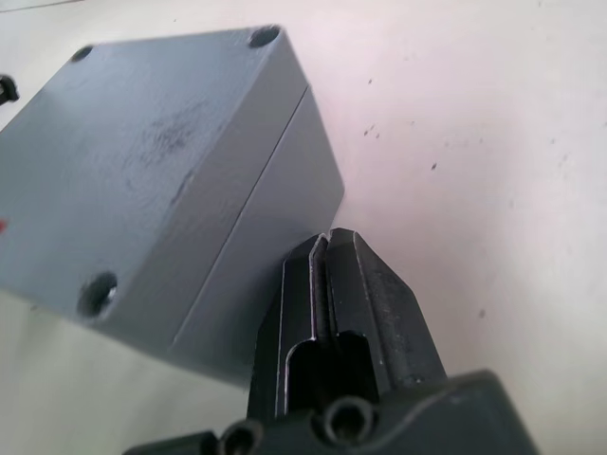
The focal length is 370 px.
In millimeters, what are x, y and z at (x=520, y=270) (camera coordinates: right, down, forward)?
(56, 12, 95)

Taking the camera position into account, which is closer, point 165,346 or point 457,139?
point 165,346

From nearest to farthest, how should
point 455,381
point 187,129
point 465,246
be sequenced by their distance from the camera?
1. point 455,381
2. point 187,129
3. point 465,246

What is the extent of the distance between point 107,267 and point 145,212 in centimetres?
1.1

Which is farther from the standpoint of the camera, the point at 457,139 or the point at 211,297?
the point at 457,139

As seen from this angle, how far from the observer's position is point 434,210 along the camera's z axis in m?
0.111

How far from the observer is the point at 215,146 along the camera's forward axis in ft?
0.216

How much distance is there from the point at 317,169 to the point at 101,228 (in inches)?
2.11

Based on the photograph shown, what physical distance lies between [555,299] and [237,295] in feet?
0.249

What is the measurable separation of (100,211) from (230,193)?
0.085ft

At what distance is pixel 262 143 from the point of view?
0.077 m

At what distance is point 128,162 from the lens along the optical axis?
77 mm

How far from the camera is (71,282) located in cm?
6.4

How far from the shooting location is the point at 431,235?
0.107 metres

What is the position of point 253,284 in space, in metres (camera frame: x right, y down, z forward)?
(-0.011, 0.013, 0.078)

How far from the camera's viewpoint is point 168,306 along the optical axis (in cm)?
6.4

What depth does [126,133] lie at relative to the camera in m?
0.083

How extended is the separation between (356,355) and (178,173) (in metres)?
0.044

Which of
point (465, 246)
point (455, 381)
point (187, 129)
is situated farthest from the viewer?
point (465, 246)

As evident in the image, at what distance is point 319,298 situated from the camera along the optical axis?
0.232 feet

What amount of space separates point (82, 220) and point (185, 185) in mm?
25

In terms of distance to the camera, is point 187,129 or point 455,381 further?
point 187,129

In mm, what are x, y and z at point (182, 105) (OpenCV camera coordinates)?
(-26, -26, 80)
